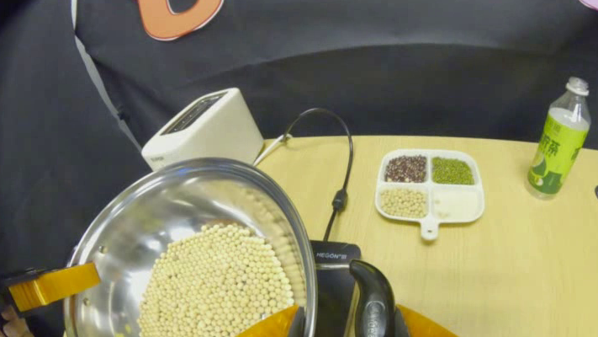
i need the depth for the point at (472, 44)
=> Around 42.4 centimeters
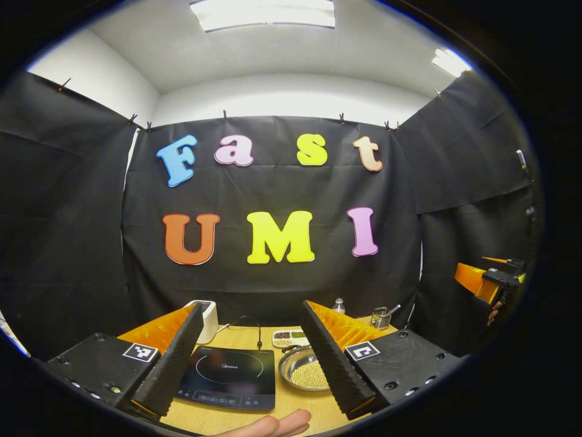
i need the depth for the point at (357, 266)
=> Around 96.8 centimeters
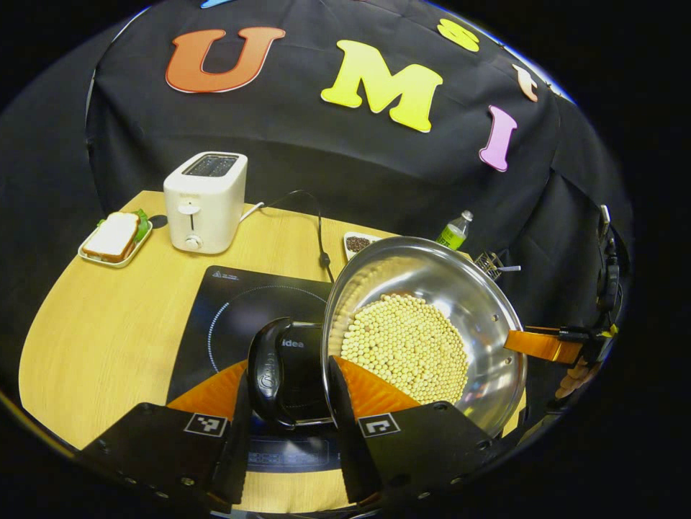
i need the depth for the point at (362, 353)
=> Around 18.5 centimeters
